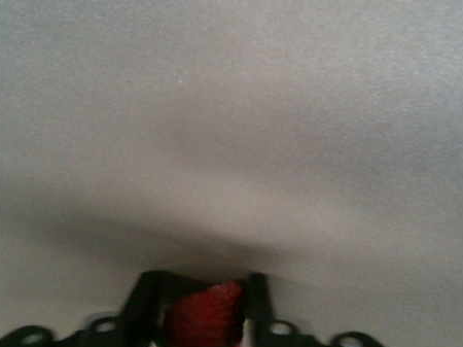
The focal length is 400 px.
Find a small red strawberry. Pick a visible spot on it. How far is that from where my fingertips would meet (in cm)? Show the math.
Where the fingertips would meet: pixel (201, 311), depth ≈ 16.4 cm
Small red strawberry: pixel (199, 341), depth ≈ 13.6 cm
Ahead = object depth - fingertip depth = 13.6 - 16.4 = -2.8 cm
Right of the fingertips ≈ 0.1 cm
Down from the fingertips ≈ -0.1 cm
Total distance = sqrt(ahead^2 + right^2 + down^2) = sqrt((-2.8)^2 + 0.1^2 + (-0.1)^2) = 2.8 cm
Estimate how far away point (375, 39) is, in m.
0.12
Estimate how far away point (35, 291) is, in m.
0.15
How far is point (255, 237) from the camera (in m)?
0.14
